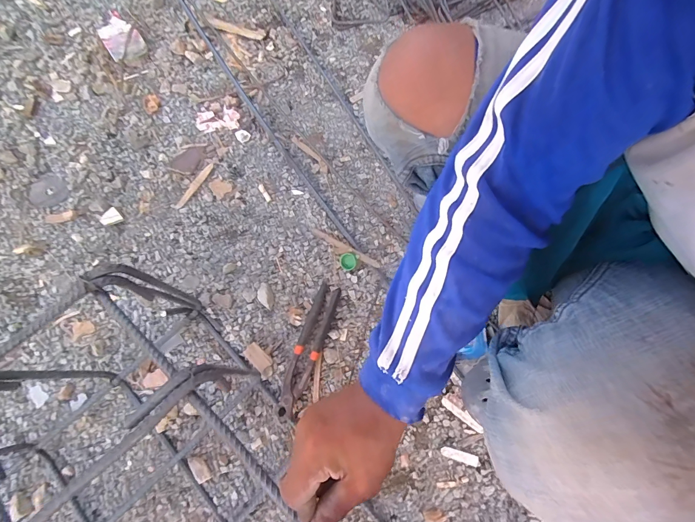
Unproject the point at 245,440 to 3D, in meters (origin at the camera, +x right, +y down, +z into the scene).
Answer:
(-0.162, 0.286, 0.543)

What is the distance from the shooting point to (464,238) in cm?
26.5

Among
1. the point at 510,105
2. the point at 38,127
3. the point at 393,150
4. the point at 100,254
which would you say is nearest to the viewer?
the point at 510,105

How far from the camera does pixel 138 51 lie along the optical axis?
729 mm

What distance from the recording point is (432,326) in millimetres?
276

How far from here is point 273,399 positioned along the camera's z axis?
0.560 meters

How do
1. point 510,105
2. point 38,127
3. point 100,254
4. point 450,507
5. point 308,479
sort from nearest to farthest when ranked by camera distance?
point 510,105 < point 308,479 < point 450,507 < point 100,254 < point 38,127

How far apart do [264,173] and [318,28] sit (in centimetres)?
38.5

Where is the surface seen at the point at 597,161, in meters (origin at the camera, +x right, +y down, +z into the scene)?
(0.165, -0.066, 0.225)

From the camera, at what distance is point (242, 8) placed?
795 mm

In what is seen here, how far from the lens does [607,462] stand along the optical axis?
0.179m

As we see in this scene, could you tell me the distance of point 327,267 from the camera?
2.035ft

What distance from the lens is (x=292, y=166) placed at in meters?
0.677

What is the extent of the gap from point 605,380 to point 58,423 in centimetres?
73.4

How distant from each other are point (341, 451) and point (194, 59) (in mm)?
823

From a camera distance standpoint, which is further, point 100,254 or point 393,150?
point 100,254

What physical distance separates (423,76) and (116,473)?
690 mm

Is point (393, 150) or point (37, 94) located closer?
point (393, 150)

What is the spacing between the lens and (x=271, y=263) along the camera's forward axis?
618 millimetres

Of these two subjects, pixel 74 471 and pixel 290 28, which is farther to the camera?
pixel 290 28

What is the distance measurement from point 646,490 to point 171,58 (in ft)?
3.145

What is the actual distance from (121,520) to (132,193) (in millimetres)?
545

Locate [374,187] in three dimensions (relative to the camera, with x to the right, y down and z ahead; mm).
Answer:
(53, -144, 666)
